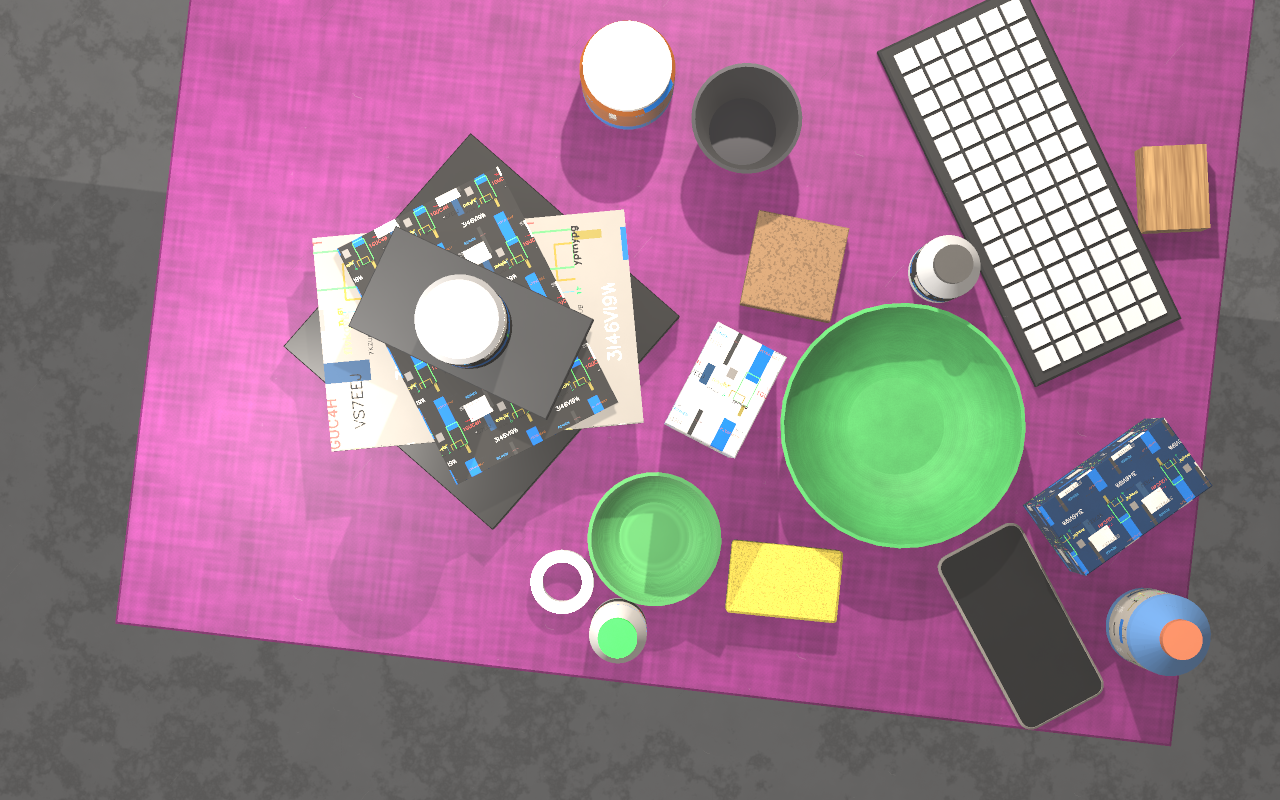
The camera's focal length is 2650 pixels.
How much distance lies between the phone at (x=1020, y=626) and the box at (x=532, y=313), point to point in meters? 0.47 metres
How much distance lies between the spot at pixel (x=1119, y=334) and the spot at pixel (x=869, y=527), point to point in meters? 0.26 metres
How much distance lies between the spot at pixel (x=1164, y=653) and the spot at pixel (x=256, y=673), point to point in meters? 1.26 metres
How much distance lies between the spot at pixel (x=213, y=359) and the spot at pixel (x=216, y=187), point to point in meters? 0.14 metres
Let me know the depth of the box at (x=532, y=313). Use meters. 2.06 metres
What distance is the spot at pixel (x=256, y=673) from the camera at in meters? 2.96 metres
What's the camera's distance to the phone at (x=1020, y=626) in meters? 2.15 metres
